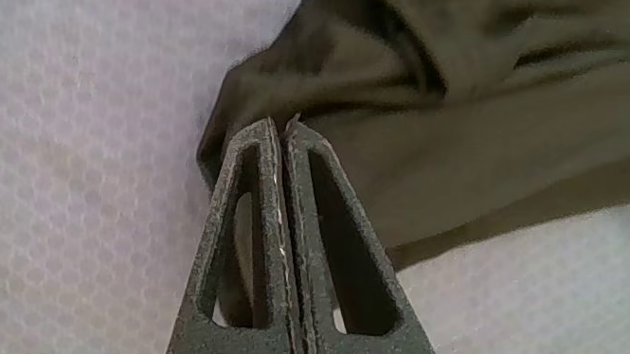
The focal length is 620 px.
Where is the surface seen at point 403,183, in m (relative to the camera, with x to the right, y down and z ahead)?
(0.029, 0.002, 0.221)

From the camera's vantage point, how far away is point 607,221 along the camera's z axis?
30.1 centimetres

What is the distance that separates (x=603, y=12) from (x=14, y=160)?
0.242 meters

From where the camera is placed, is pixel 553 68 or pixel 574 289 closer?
pixel 553 68

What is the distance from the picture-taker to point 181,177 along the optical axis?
0.242m

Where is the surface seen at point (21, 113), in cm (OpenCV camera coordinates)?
(-11.4, -2.5, 22.4)

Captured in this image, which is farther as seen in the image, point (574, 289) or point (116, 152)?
point (574, 289)

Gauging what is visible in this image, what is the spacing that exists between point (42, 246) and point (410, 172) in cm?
14.1

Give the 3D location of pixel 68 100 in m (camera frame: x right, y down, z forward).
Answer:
(-0.097, -0.030, 0.230)

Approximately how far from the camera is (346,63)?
0.215 meters

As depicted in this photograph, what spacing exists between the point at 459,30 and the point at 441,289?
11.1 cm

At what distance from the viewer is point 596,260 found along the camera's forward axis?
300mm

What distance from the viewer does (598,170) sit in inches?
9.93

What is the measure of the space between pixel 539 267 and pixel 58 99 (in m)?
0.219

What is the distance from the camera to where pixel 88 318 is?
0.769 feet

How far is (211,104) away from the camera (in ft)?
0.803

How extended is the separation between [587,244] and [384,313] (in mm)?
233

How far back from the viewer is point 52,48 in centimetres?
22.9

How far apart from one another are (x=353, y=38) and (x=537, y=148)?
79mm

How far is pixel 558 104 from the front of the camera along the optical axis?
0.793ft

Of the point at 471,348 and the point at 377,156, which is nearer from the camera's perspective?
the point at 377,156
